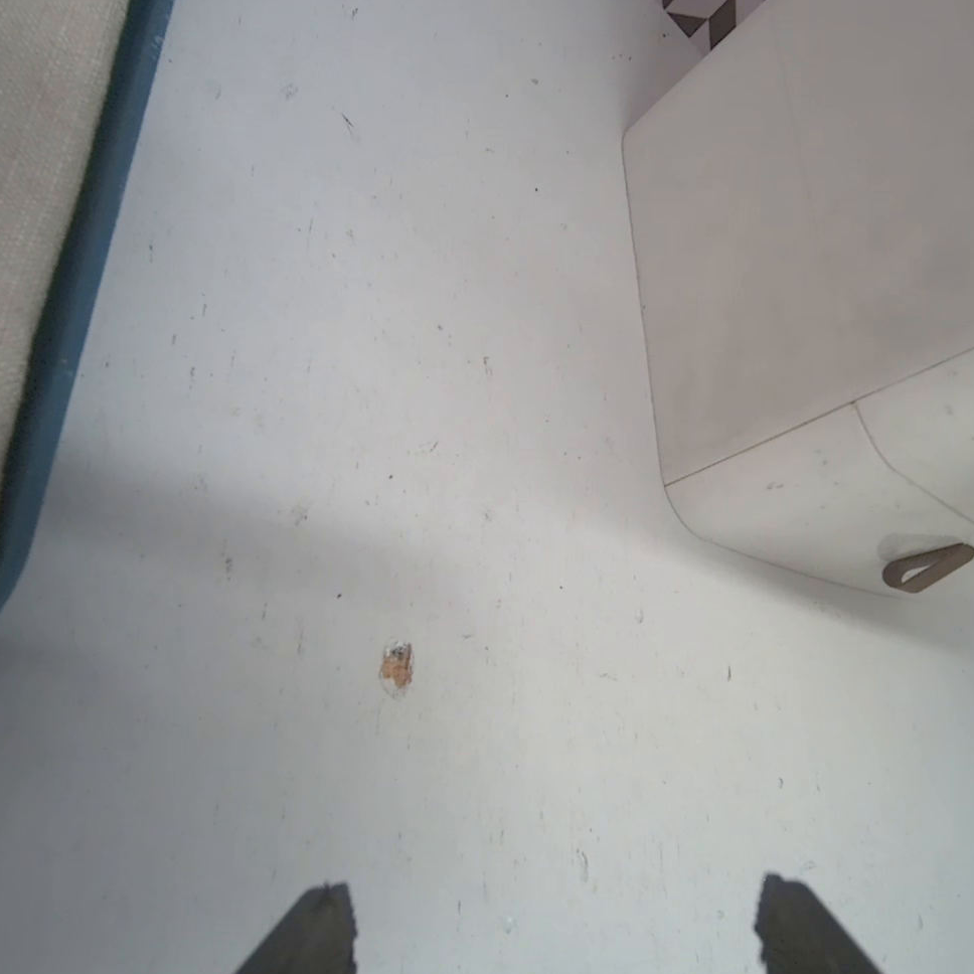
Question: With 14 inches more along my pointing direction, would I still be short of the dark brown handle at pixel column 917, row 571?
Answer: no

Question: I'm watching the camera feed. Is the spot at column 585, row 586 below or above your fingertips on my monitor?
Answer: above

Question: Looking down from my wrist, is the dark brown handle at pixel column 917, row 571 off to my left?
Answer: no

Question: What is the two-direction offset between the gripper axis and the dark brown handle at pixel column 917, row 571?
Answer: right: 7.0 inches / down: 2.9 inches

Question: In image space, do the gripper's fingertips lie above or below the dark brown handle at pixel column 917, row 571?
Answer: below

